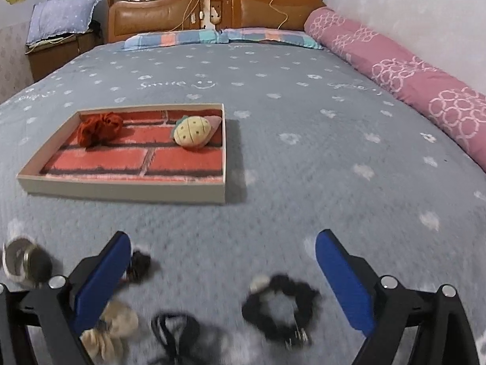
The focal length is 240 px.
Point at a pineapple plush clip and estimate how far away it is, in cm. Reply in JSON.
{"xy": [193, 133], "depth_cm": 37.9}
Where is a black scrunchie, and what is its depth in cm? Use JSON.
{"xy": [281, 306], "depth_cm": 18.8}
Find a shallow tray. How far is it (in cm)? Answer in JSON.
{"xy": [126, 191], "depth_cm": 28.9}
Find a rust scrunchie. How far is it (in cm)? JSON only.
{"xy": [99, 128], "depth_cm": 39.4}
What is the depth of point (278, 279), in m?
0.200
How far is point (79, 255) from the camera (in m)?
0.229
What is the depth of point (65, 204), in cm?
29.1
